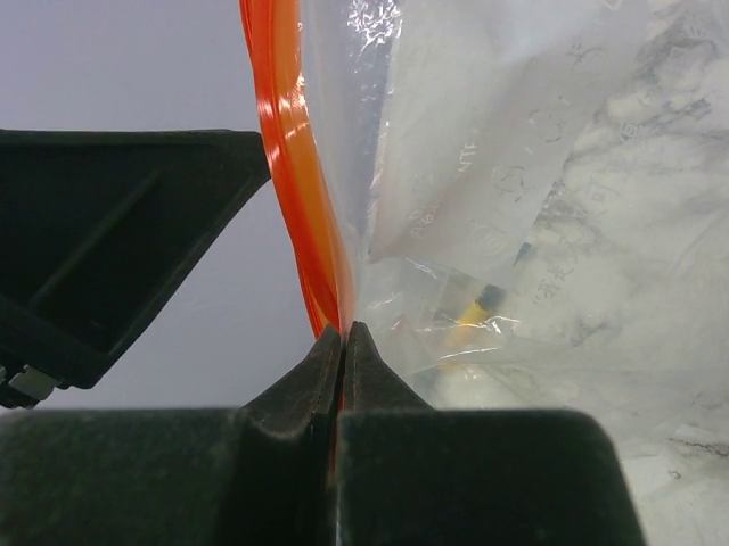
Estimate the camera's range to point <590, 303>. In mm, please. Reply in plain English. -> The distance from the camera to point <590, 303> is 297 millimeters.
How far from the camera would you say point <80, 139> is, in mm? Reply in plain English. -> In this image, the depth of point <80, 139> is roughly 112 millimeters.
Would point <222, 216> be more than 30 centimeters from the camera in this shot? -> No
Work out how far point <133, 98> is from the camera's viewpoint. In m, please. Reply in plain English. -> In this image, the depth of point <133, 98> is roughly 0.555 meters.
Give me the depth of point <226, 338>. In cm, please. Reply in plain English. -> Point <226, 338> appears at a camera distance of 61.5 centimeters.
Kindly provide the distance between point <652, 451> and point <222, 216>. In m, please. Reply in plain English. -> Measured in 3D, the distance from point <652, 451> to point <222, 216> is 0.263 meters.
